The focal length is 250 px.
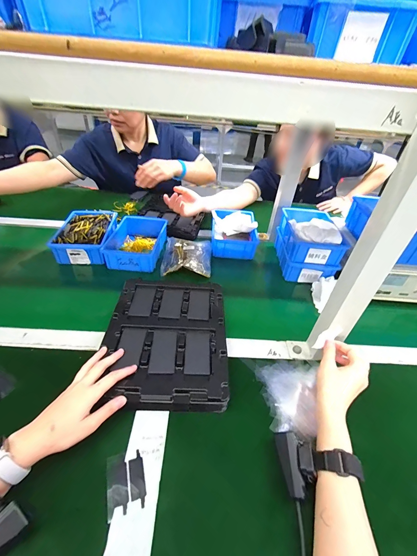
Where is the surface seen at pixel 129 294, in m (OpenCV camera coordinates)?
(-0.172, 0.037, 0.553)

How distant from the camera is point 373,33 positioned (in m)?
0.34

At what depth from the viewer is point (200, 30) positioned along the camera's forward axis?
26.2 centimetres

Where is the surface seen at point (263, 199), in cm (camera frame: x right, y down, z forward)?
(26.2, -37.1, 120.6)

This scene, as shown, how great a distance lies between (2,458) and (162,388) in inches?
7.81

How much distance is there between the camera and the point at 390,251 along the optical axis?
1.112ft

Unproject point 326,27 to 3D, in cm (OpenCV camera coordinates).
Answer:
(15.4, -32.6, 33.1)

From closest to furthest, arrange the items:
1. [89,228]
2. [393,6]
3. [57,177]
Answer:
[393,6]
[89,228]
[57,177]

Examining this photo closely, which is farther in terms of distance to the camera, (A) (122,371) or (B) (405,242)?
(A) (122,371)

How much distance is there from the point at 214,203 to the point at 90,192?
0.57 meters

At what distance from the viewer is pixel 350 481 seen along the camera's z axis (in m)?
0.30

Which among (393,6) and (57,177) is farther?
(57,177)

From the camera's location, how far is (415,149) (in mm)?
284

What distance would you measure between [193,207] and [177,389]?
55.3cm

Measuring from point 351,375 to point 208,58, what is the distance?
442 millimetres

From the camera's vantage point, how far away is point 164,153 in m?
1.03

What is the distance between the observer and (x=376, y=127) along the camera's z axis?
11.52 inches

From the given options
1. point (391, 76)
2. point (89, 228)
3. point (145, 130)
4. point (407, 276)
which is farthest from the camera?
point (145, 130)

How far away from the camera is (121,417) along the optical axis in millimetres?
394

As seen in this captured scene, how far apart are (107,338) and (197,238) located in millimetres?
501

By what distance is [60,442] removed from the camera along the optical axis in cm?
32.2

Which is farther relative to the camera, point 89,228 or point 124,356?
point 89,228

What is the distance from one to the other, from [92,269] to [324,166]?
98.4 centimetres
